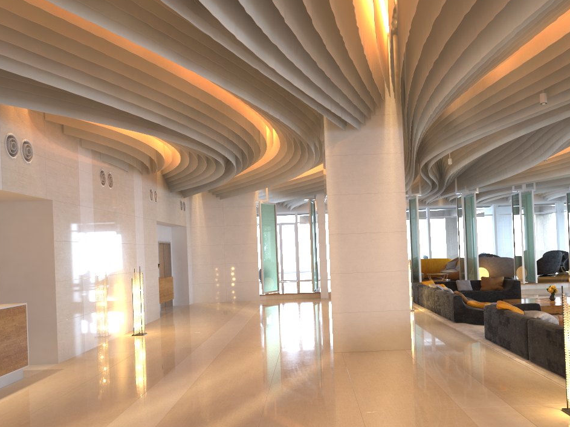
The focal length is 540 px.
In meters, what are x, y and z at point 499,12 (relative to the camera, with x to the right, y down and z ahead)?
(1.99, -1.85, 4.98)

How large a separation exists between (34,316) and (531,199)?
1580 centimetres

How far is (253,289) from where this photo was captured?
18.3m

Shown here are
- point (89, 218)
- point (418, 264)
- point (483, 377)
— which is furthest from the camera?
point (418, 264)

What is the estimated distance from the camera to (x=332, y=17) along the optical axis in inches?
239

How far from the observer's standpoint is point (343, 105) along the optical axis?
741 centimetres

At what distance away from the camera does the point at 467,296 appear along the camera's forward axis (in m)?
14.3

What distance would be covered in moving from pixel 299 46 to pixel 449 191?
1547cm

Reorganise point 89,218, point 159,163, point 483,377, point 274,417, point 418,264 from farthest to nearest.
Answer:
point 418,264
point 159,163
point 89,218
point 483,377
point 274,417

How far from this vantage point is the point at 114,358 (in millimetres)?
8785

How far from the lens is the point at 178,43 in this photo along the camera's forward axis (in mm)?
5317

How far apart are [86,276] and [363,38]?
656 centimetres

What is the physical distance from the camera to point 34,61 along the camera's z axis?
5590mm

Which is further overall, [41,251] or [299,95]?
[41,251]

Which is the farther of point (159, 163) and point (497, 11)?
point (159, 163)

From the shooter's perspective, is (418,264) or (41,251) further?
(418,264)

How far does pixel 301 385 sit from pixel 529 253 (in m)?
14.6

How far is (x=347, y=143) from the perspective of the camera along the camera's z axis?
8565 mm

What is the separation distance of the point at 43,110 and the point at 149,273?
7.23 meters

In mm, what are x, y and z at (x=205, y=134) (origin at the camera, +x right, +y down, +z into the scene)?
(-1286, -1275, 8847)

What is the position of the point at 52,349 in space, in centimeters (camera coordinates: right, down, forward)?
(-367, 216, 858)

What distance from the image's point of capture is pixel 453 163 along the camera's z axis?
13.4 metres

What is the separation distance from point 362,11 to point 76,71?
3.30 meters
